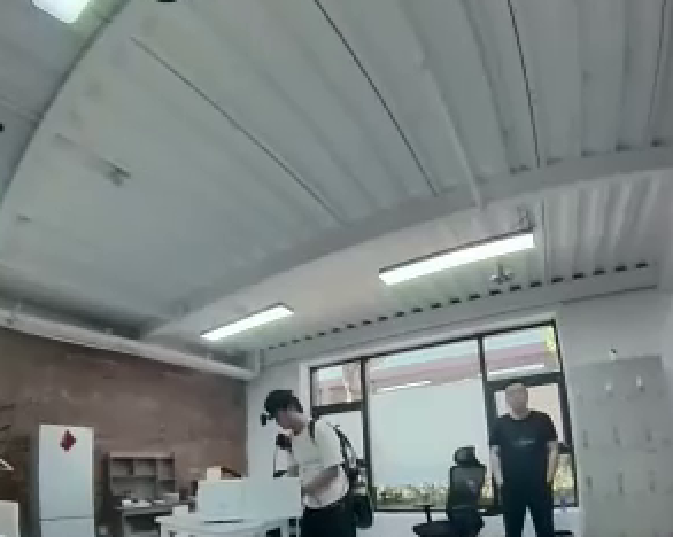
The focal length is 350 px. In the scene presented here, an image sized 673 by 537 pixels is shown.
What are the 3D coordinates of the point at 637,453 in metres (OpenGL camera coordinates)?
(2.491, -1.330, -1.919)

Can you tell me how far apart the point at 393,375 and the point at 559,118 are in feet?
11.408

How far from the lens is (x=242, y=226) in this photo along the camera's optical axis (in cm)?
274.9

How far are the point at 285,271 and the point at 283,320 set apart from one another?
155.5cm

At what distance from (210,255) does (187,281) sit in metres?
0.526

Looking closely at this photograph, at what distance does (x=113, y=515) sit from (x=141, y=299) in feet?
7.700

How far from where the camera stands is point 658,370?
214.5 cm

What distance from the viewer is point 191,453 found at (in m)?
4.052

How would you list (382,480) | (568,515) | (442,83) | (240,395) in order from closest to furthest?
(442,83)
(568,515)
(382,480)
(240,395)

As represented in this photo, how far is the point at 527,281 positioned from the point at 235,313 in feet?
10.719

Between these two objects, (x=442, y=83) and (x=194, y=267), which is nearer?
(x=442, y=83)

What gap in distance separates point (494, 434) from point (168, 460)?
3.830m

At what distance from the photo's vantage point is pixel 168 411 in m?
4.060

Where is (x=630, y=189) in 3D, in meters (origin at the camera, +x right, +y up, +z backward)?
(2.075, 0.759, -2.144)

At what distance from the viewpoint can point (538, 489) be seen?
1734mm

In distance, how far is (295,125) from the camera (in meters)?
2.017

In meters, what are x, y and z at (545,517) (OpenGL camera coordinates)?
(1.412, -1.597, -1.641)

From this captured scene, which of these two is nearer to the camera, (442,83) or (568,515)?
(442,83)

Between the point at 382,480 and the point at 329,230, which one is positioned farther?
the point at 382,480

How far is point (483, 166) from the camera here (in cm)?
219.7

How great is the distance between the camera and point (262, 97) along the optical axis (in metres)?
1.861

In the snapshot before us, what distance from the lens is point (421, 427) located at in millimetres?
3816

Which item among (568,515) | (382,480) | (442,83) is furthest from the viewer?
(382,480)
